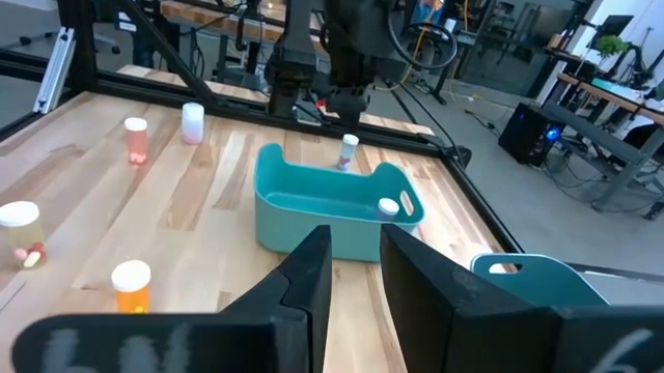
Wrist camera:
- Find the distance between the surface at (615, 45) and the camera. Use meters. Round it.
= 2.9
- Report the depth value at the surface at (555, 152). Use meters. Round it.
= 3.3
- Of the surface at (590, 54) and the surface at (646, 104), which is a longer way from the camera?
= surface at (590, 54)
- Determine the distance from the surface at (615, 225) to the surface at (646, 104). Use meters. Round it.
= 0.9
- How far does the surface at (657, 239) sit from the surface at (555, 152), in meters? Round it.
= 1.2
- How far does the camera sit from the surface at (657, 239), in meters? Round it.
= 2.4
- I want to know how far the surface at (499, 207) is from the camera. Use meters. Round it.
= 2.3
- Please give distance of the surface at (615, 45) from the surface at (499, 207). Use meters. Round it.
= 2.0
